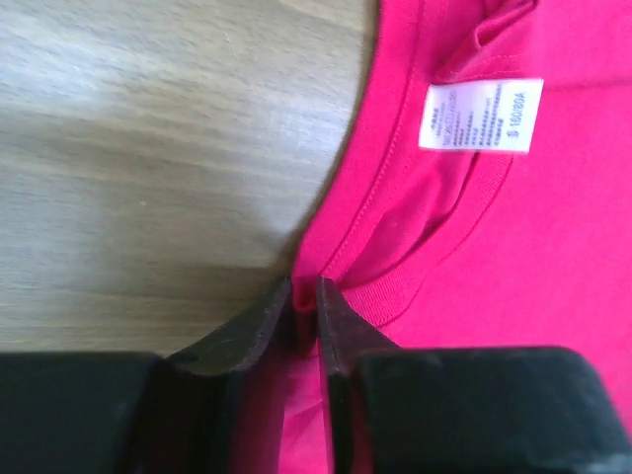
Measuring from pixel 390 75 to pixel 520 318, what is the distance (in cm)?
15.2

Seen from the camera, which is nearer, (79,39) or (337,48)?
(79,39)

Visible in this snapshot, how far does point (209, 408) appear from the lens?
0.164 feet

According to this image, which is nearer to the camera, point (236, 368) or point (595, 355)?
point (236, 368)

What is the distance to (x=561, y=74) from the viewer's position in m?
0.17

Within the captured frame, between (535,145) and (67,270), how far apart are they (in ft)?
0.66

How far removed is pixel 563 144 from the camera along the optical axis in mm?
190

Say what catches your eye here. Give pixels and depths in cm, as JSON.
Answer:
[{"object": "white neck label", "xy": [479, 115], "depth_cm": 13.8}]

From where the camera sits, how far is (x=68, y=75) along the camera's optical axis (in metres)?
0.11

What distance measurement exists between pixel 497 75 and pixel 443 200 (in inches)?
2.07

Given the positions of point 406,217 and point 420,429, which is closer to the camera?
point 420,429

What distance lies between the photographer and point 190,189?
0.13 metres

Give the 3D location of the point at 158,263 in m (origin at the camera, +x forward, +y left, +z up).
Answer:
(0.129, 0.054, -0.007)

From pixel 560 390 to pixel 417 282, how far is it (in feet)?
0.47

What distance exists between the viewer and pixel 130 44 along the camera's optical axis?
0.360 feet

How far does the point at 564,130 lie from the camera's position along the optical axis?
187mm

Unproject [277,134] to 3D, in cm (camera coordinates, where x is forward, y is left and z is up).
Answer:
(13.4, 1.4, 3.7)

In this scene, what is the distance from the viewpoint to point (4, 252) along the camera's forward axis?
0.11 m
